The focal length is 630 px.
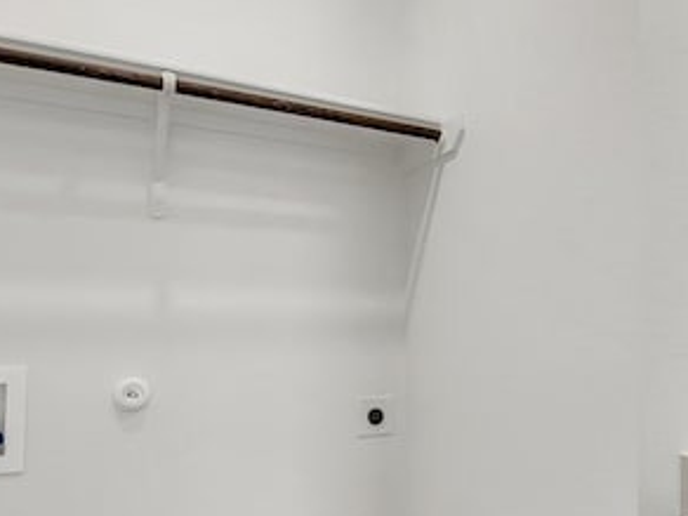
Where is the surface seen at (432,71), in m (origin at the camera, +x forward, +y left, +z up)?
(1.94, -0.28, 0.54)

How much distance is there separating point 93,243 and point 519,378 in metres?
1.14

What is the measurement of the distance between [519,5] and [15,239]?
1.33 metres

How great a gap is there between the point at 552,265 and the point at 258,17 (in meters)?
1.19

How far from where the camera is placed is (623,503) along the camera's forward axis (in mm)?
1047

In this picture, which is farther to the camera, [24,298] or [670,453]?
[24,298]

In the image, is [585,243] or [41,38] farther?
[41,38]

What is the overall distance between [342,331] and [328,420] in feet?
0.92

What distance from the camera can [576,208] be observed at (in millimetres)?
1262

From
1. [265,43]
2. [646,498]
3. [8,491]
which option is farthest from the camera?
[265,43]

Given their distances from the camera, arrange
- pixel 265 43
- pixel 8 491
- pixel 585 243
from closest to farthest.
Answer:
pixel 585 243 → pixel 8 491 → pixel 265 43

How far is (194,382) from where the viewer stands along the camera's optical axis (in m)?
1.81

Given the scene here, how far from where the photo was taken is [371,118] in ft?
5.68

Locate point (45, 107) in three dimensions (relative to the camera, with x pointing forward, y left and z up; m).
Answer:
(1.78, 0.70, 0.35)

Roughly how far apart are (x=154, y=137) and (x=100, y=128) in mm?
124

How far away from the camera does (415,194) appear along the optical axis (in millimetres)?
2026

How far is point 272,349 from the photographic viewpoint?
1.89 metres

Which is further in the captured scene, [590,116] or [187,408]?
[187,408]

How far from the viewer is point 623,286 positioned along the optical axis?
111cm

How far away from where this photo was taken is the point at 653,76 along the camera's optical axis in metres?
1.12

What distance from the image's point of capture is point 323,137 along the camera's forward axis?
6.47 feet

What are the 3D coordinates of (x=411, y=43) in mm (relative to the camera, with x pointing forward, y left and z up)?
(2107, -235, 667)

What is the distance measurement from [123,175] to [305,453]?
91 centimetres
